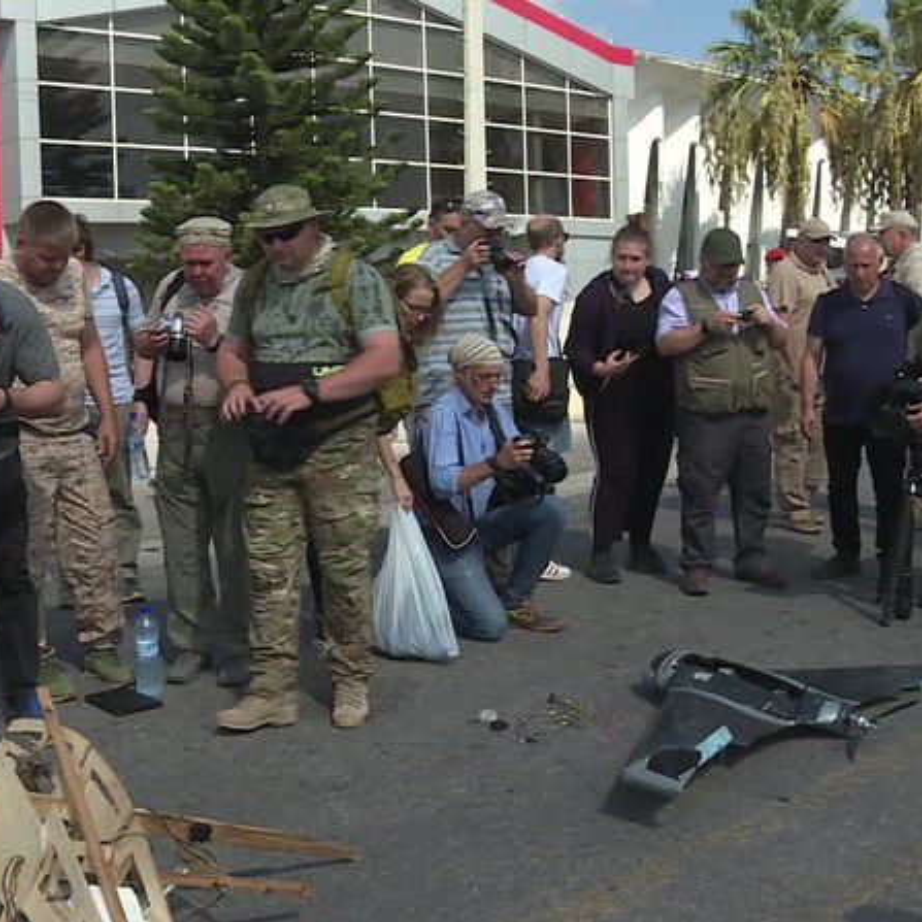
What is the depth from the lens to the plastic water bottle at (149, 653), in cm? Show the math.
Edge pixels: (147, 603), (150, 700)
True size across the line of sight ≈ 37.9 cm
Apparent size = sqrt((150 - 147)^2 + (700 - 603)^2) = 97 px
Focal length ≈ 1350 px
Depth = focal length * true size / apparent size = 1350 * 37.9 / 97 = 527.5 cm
